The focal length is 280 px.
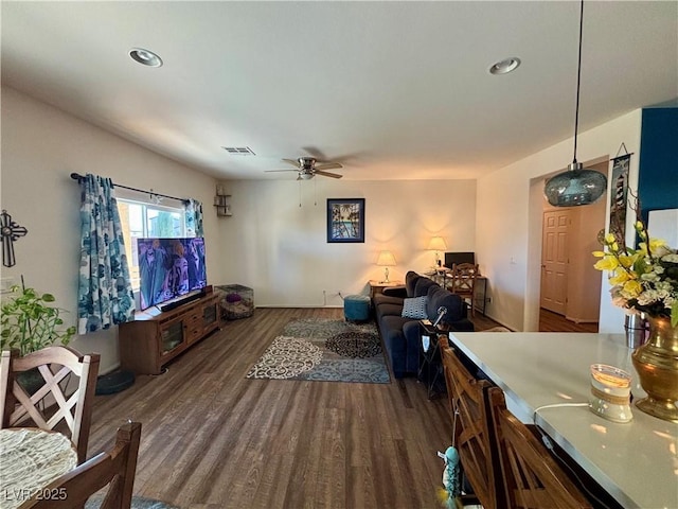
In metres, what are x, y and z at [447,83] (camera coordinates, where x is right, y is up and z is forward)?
(0.80, 1.26, 2.10)

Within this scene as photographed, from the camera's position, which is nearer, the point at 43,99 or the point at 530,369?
the point at 530,369

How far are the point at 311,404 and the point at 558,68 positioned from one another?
125 inches

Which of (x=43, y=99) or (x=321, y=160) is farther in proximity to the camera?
(x=321, y=160)

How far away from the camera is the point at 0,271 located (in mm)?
2154

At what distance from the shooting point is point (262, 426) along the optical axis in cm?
227

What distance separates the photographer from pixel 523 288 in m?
4.11

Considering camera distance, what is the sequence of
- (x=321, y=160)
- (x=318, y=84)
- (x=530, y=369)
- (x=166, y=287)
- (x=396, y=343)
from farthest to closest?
(x=321, y=160), (x=166, y=287), (x=396, y=343), (x=318, y=84), (x=530, y=369)

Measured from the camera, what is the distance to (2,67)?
6.37ft

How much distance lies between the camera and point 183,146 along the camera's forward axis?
362 cm

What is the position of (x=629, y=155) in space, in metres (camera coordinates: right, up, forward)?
(2.64, 0.90, 2.58)

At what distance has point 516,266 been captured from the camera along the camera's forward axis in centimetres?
431

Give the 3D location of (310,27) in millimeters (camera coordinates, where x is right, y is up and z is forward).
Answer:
(-150, 1216, 1525)

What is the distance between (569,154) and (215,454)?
177 inches

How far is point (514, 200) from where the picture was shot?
4.38 meters

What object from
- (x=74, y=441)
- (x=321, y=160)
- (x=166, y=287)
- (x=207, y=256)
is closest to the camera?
(x=74, y=441)

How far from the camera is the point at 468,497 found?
4.71 feet

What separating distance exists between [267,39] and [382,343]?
350cm

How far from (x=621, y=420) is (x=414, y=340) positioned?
2.01 m

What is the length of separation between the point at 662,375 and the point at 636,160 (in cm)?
244

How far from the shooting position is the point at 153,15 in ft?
4.76

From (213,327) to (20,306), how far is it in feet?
8.68

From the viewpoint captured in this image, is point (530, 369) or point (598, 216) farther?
point (598, 216)
